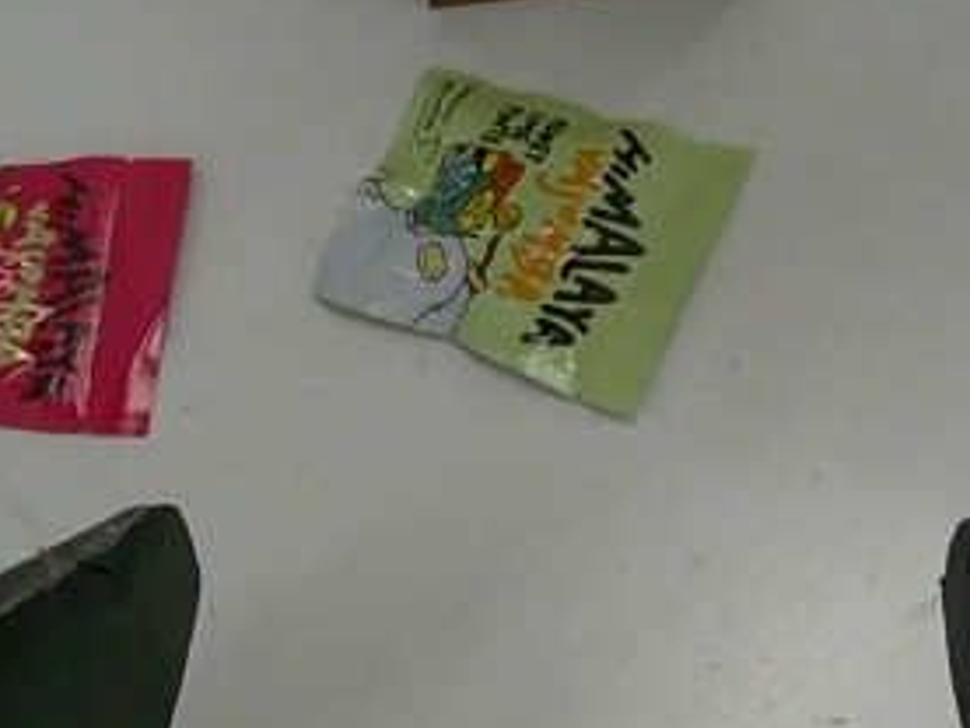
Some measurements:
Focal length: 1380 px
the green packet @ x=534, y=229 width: 4.0 inches.
